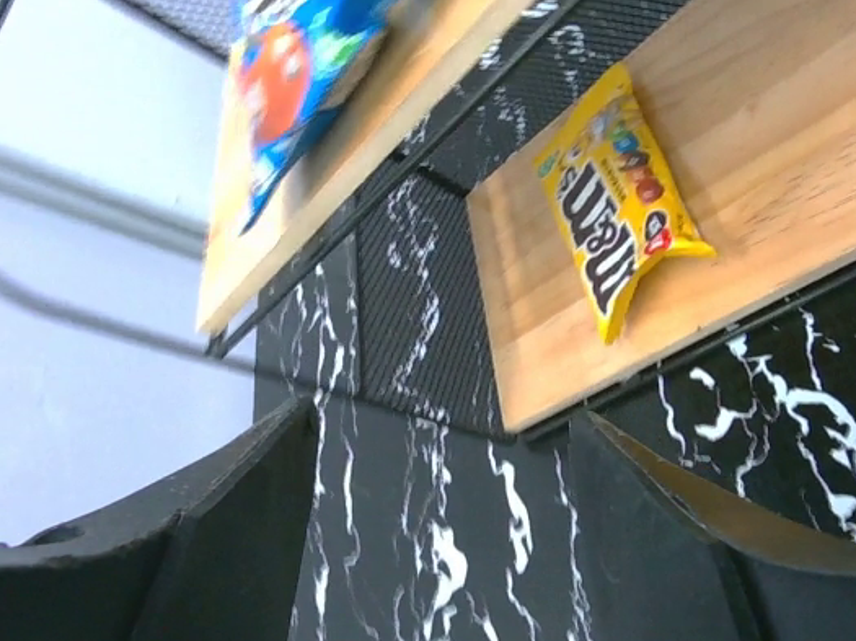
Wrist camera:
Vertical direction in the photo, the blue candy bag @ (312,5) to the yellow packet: down.
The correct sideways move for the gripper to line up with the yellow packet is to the right.
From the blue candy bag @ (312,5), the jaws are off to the right as seen in the photo.
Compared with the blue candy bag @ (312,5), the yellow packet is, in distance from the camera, farther.
